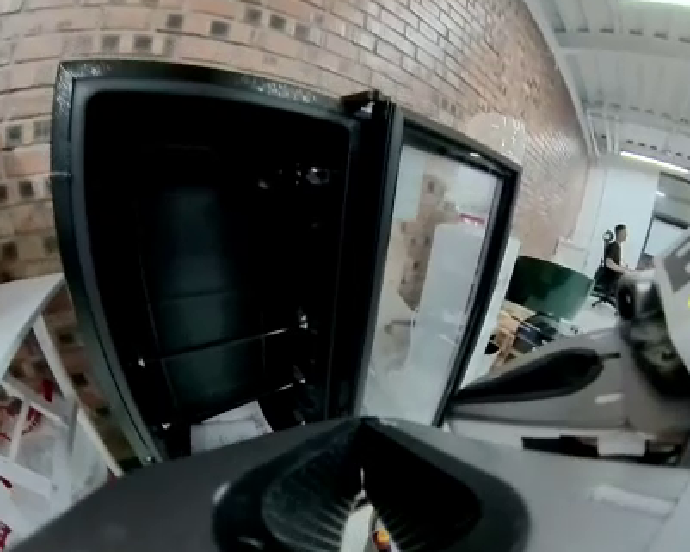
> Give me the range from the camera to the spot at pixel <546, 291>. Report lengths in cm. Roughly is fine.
176 cm
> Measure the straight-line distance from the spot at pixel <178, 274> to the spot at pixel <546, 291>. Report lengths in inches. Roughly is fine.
92 in
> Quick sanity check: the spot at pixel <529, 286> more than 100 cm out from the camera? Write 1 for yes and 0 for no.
1
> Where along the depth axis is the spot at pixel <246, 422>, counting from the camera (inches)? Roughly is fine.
27 in
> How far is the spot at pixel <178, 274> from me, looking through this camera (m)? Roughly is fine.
0.53 m
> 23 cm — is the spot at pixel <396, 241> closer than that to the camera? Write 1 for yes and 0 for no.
0
